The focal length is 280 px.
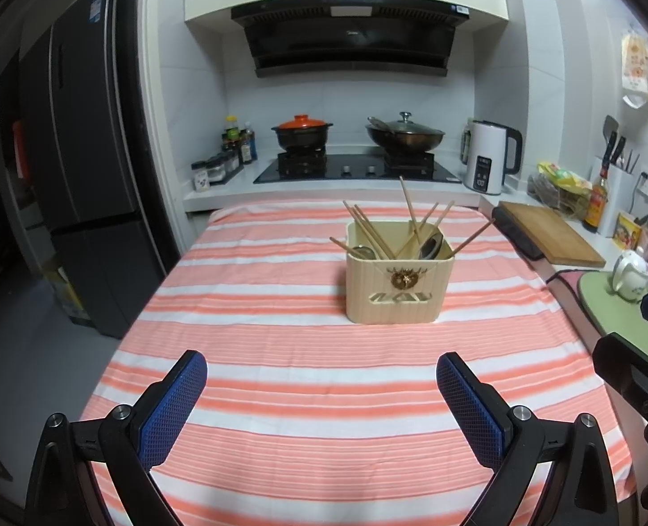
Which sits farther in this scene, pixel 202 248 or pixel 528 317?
pixel 202 248

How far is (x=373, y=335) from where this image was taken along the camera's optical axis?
414 mm

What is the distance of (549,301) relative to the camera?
1.386 feet

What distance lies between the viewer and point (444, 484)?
21.0 cm

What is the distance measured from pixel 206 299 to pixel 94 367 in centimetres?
143.9

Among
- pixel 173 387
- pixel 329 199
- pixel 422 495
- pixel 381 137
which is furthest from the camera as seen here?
pixel 381 137

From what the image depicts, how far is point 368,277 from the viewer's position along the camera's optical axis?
1.261ft

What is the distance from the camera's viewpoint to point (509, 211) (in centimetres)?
63.2

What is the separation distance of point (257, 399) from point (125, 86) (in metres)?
0.973

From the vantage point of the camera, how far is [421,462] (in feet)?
0.786

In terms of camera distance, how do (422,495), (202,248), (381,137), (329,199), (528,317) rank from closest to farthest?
(422,495), (528,317), (202,248), (329,199), (381,137)

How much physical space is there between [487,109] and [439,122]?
274 mm

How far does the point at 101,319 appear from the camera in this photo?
1.255 meters

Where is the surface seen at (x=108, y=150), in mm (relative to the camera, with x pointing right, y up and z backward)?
(-782, 423, -712)

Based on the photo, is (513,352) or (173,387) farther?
(513,352)

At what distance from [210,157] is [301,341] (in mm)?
997

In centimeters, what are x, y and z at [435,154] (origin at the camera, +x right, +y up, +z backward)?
(58.5, 57.5, -128.0)

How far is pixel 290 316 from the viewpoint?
1.503ft

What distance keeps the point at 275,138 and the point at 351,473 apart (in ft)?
4.601

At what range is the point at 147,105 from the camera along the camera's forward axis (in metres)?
0.629

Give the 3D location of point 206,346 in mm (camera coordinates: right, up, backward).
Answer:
(-192, -135, -405)

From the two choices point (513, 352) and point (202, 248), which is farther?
point (202, 248)

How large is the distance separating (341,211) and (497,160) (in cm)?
55.2
